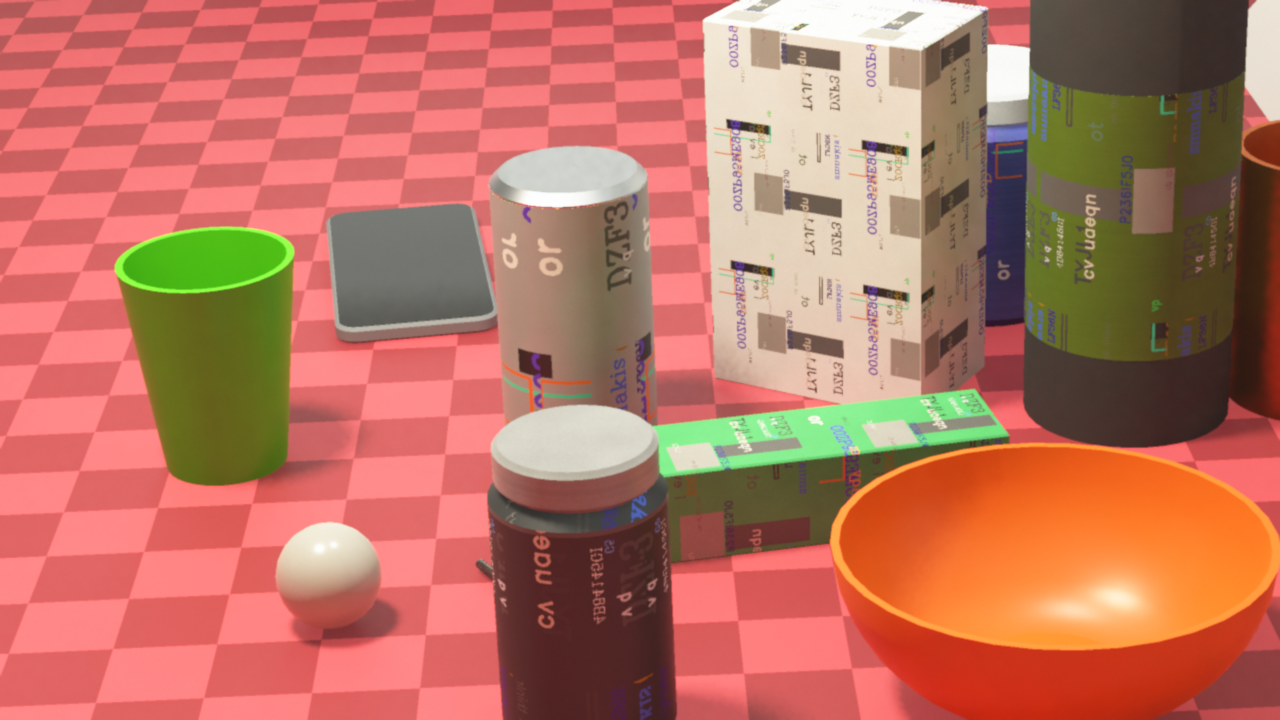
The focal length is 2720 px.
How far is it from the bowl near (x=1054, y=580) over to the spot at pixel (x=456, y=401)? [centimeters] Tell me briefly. roughly 31.8 cm
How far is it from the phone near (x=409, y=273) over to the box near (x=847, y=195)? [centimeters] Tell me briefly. roughly 27.4 cm
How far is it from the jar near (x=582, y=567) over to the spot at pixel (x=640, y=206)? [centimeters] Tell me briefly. roughly 26.0 cm
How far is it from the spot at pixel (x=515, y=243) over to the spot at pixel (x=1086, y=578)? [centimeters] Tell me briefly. roughly 27.3 cm
